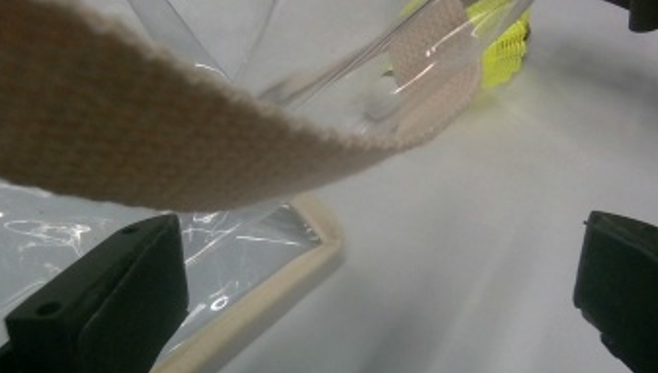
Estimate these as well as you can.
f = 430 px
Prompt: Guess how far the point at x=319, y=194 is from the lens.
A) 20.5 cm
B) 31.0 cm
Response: A)

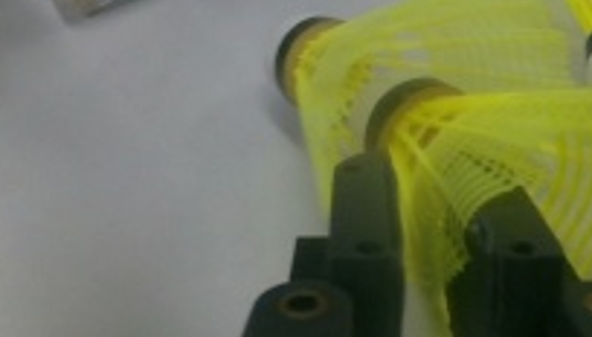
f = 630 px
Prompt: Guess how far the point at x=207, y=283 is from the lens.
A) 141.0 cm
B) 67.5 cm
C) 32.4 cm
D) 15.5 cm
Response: D)

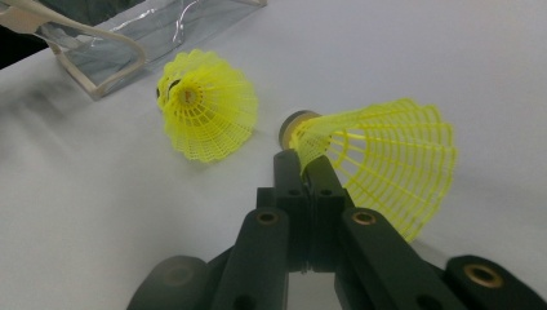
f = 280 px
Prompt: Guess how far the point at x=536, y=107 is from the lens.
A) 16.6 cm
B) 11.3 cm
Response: A)

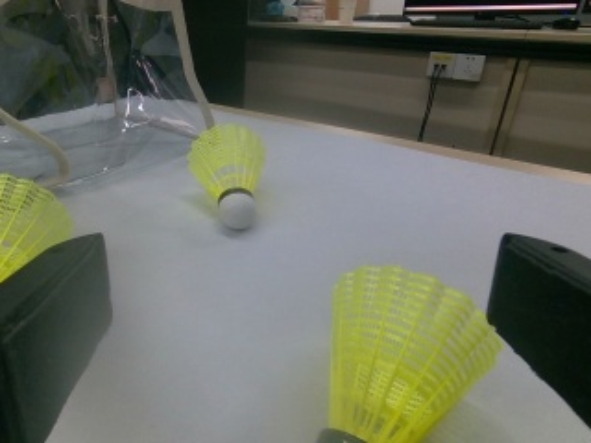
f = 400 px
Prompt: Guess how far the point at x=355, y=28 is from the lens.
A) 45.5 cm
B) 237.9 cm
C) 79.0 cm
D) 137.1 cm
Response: D)

